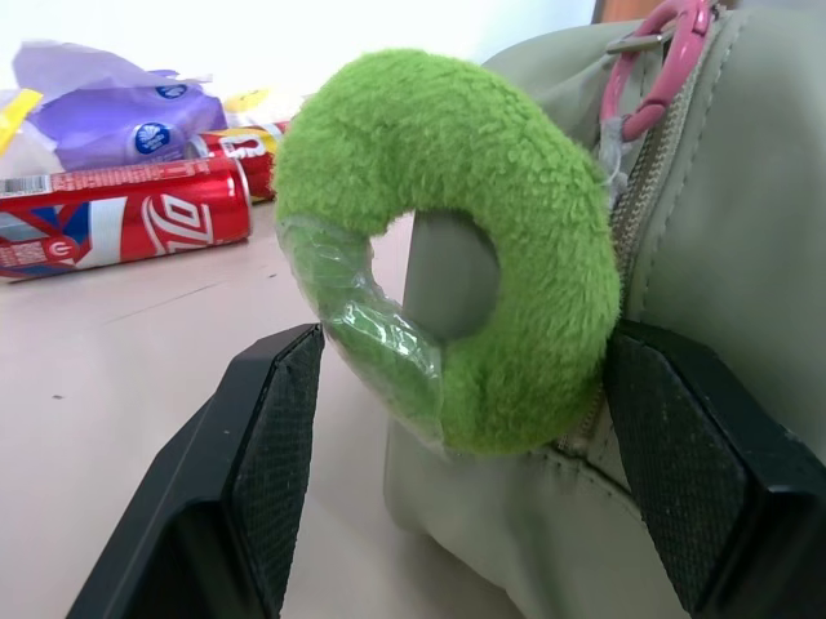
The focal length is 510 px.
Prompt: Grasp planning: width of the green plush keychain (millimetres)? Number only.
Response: 75

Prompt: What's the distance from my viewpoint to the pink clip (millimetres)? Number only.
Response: 89

